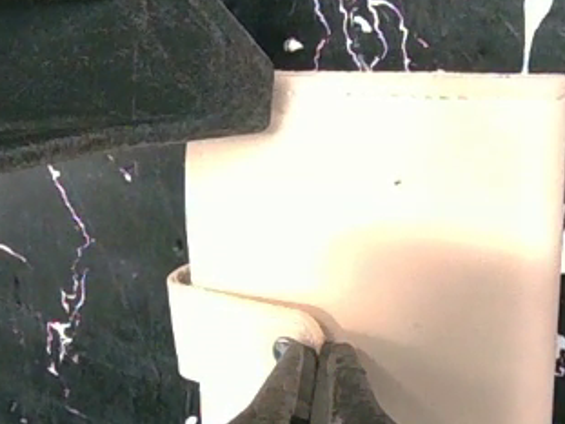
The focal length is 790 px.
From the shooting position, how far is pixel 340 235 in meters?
0.152

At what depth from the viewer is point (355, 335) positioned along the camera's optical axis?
0.156 metres

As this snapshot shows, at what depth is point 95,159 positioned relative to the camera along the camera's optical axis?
191mm

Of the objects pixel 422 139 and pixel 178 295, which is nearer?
pixel 422 139

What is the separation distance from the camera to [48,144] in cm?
11.4

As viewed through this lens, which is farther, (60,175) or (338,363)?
(60,175)

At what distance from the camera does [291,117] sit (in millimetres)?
151

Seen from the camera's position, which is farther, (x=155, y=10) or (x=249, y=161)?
(x=249, y=161)

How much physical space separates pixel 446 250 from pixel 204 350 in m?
0.057

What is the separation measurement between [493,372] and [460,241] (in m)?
0.027

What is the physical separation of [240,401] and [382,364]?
0.111ft

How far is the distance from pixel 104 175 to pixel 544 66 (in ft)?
0.341

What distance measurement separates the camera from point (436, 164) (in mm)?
142

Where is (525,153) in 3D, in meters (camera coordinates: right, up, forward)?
(0.043, 0.010, 0.136)

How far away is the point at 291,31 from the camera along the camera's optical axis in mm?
160

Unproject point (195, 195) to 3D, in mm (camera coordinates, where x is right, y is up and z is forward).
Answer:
(-17, 3, 164)

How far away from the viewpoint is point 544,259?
140 mm

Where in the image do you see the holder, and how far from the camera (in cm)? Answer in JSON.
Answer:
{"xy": [426, 226], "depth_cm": 14.5}
